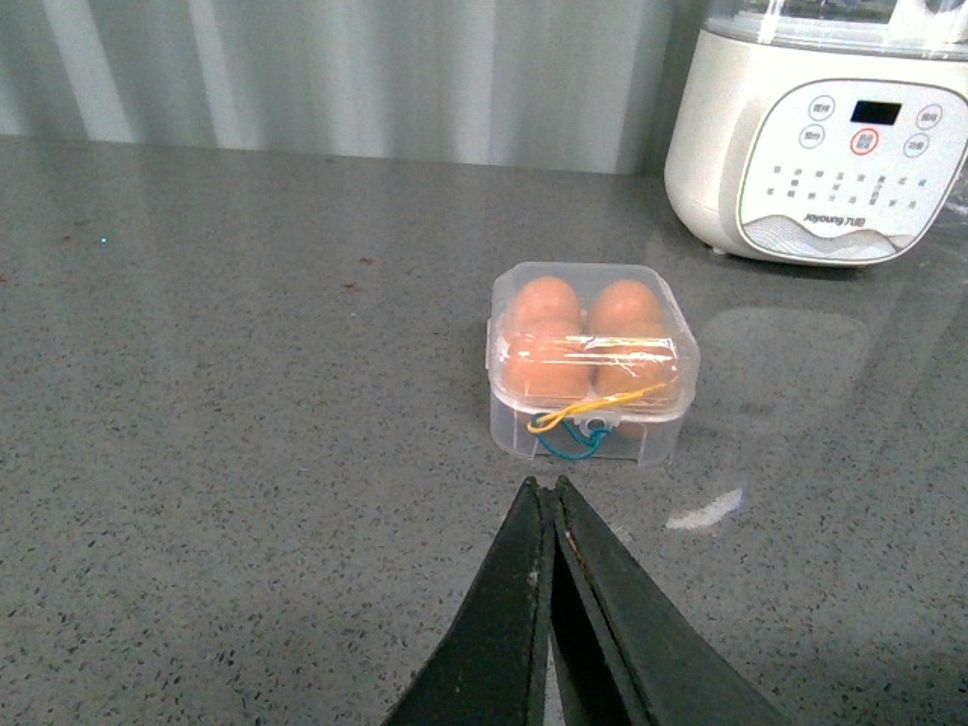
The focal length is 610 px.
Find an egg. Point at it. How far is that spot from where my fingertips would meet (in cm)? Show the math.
Where the fingertips would meet: at (535, 499), depth ≈ 10.2 cm
Egg: at (626, 301), depth ≈ 30.9 cm
Forward = object depth - fingertip depth = 30.9 - 10.2 = 20.7 cm
Right of the fingertips ≈ 6.5 cm
Down from the fingertips ≈ -5.7 cm
Total distance = √(forward² + right² + down²) = √(20.7² + 6.5² + (-5.7)²) = 22.4 cm
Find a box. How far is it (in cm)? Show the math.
Pixel: (593, 347)
Edges: (487, 355), (698, 369)
Span in pixels = √((698 - 487)² + (369 - 355)²) = 211 px
Real span ≈ 9.9 cm
Depth = focal length · real span / span in pixels = 610 · 9.9 / 211 = 28.6 cm
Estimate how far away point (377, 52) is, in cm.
65.7
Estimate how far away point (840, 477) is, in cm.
30.0
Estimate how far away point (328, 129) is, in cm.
70.4
